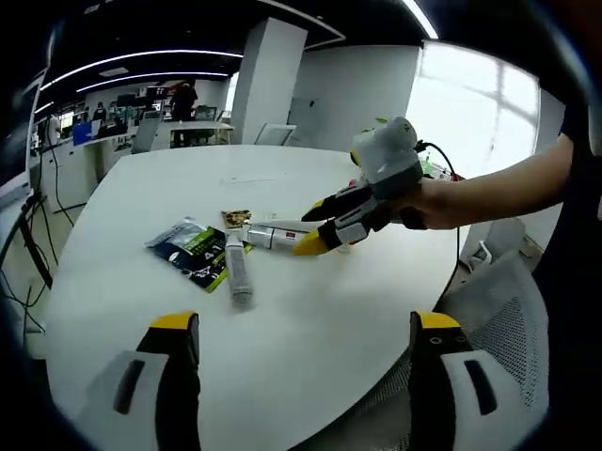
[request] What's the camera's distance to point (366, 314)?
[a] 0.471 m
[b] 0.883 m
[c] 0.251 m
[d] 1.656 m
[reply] c
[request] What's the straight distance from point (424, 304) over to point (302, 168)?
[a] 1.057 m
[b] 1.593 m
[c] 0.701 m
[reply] c
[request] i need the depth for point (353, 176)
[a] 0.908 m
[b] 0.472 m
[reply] a
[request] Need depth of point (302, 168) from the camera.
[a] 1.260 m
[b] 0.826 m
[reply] b
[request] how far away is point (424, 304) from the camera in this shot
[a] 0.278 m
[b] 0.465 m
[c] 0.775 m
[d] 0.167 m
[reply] a
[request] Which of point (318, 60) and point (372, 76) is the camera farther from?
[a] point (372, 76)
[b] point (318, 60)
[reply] b
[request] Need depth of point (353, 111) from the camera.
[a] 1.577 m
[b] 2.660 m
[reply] b
